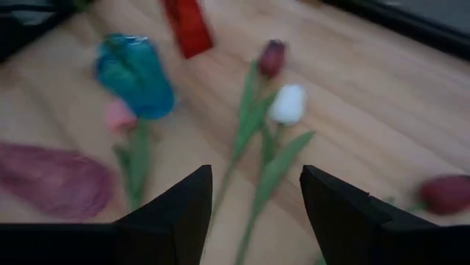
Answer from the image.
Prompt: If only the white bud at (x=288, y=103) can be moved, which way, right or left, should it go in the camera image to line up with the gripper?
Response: Left.

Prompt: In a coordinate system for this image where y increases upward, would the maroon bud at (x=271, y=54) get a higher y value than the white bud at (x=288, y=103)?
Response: Yes.

